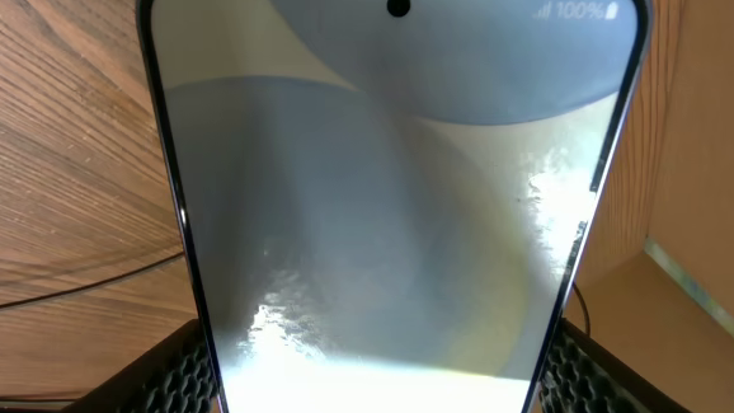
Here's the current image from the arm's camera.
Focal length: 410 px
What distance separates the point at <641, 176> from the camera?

~57.3 cm

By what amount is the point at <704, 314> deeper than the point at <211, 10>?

~69.5 cm

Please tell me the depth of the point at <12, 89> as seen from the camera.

~21.4 cm

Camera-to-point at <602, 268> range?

~80.8 cm

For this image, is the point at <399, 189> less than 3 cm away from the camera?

No

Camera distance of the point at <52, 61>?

~21.2 cm

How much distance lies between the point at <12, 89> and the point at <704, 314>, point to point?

~100.3 cm

